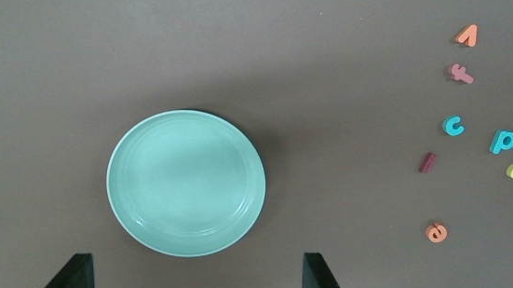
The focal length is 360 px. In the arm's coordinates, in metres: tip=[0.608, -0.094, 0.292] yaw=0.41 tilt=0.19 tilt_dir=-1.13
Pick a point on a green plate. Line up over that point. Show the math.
Green plate: at (186, 183)
Going straight down, the gripper lands at: (211, 115)
Gap right in the image ~ -0.034 m
Gap up in the image ~ -0.094 m
Image right, in the arm's axes = (cos(yaw), sin(yaw)) = (cos(0.41), sin(0.41)) = (0.917, 0.399)
Image up, in the arm's axes = (-sin(yaw), cos(yaw)) = (-0.399, 0.917)
Move = gap right * image right + gap up * image up = -0.034 * (0.917, 0.399) + (-0.094) * (-0.399, 0.917) = (0.006, -0.100) m
New position = tip + move = (0.608, -0.094) + (0.006, -0.100) = (0.614, -0.194) m
Length of the move = sqrt(0.006**2 + (-0.100)**2) = 0.100 m
Lined up before moving (within 0.02 m)? 0.100 >= 0.02, so no
